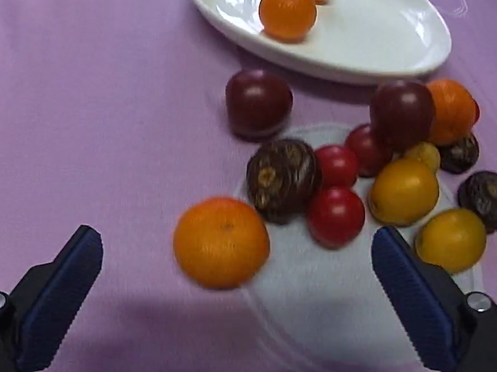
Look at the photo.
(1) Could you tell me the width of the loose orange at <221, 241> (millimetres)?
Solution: 42 mm
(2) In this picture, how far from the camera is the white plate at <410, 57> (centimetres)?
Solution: 27.9 cm
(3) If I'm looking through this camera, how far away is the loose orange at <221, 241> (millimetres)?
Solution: 139 mm
